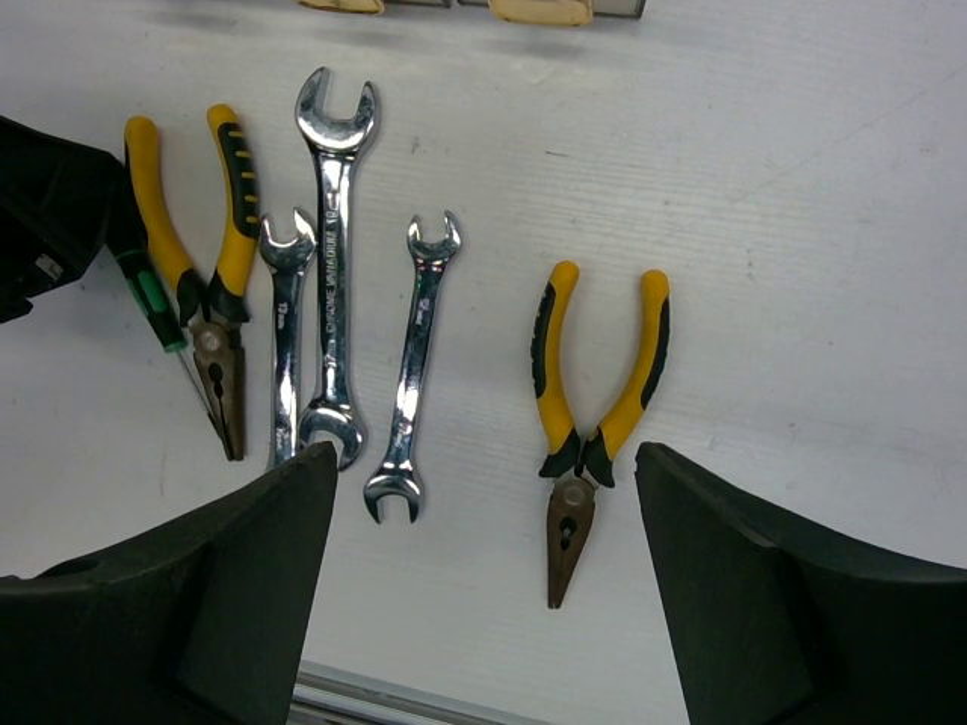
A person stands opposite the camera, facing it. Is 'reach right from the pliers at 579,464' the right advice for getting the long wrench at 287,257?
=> Yes
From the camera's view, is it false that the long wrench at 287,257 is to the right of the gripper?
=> Yes
